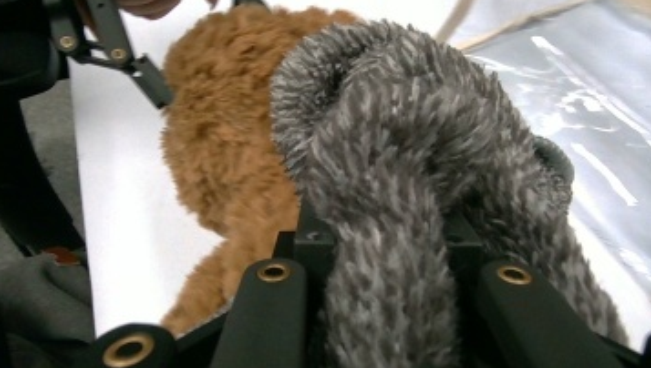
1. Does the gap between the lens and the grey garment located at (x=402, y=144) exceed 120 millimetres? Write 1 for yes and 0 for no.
0
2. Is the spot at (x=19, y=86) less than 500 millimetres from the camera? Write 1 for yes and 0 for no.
1
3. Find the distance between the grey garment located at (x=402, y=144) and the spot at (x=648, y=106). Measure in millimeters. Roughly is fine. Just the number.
316
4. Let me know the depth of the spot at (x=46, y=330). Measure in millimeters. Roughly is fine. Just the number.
327
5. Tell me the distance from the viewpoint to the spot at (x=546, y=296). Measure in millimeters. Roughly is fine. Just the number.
64
